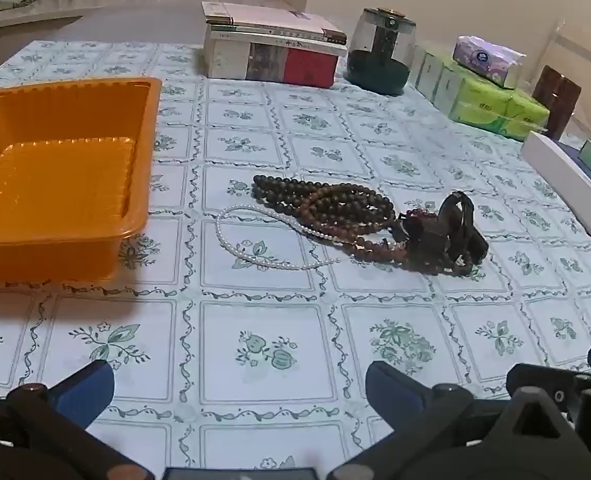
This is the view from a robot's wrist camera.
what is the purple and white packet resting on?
it's resting on top of the green packs at the back right of the table.
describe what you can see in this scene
a table holds an empty orange plastic bin on the left and a tangle of beaded strands with a dark brown strap-like item near the middle. along the back there are stacked books or boxes, a dark glass jar or pitcher, and some green and purple packets. black gripper parts show along the bottom edge.
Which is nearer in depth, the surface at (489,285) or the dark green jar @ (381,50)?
the surface at (489,285)
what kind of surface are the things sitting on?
a table with a white and green floral tablecloth
